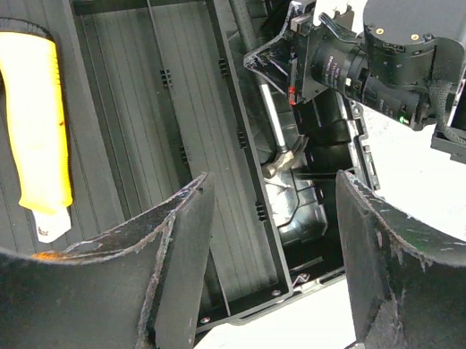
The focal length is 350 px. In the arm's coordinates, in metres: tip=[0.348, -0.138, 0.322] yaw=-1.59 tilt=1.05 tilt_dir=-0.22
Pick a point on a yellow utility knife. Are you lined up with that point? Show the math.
Yellow utility knife: pixel (21, 45)
Spot straight below the gripper: (211, 186)
Gap right in the picture ≈ -0.131 m
Gap up in the picture ≈ 0.086 m
Picture right, in the arm's axes = (cos(yaw), sin(yaw)) = (cos(-1.59), sin(-1.59)) = (-0.019, -1.000)
Picture up, in the arm's axes = (-sin(yaw), cos(yaw)) = (1.000, -0.019)
Move = gap right × picture right + gap up × picture up = -0.131 × (-0.019, -1.000) + 0.086 × (1.000, -0.019) = (0.088, 0.129) m
Goal = tip + move = (0.348, -0.138) + (0.088, 0.129) = (0.436, -0.009) m
Length of the move = √(0.088² + 0.129²) = 0.156 m
Lined up (within 0.02 m)? 0.156 ≥ 0.02, so no
